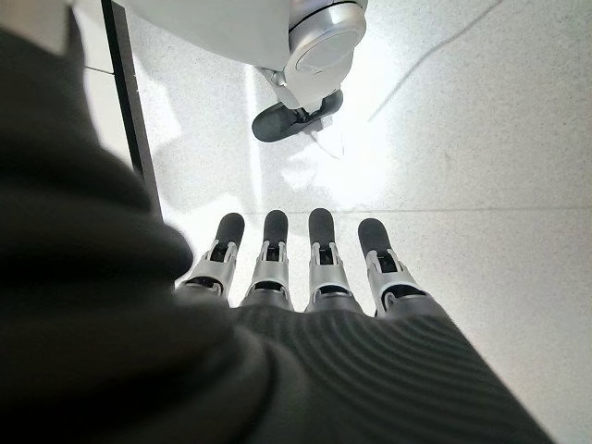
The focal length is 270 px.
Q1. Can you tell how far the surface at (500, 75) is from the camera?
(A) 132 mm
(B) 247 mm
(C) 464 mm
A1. (C)

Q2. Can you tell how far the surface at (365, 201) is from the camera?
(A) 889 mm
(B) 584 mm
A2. (B)

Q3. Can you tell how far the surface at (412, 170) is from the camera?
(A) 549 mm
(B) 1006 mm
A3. (A)

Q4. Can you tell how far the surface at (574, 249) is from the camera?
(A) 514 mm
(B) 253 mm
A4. (A)

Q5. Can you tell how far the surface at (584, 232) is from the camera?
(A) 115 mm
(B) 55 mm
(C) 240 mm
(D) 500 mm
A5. (D)

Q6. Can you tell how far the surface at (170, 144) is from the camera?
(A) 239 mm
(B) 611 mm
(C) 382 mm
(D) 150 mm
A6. (B)

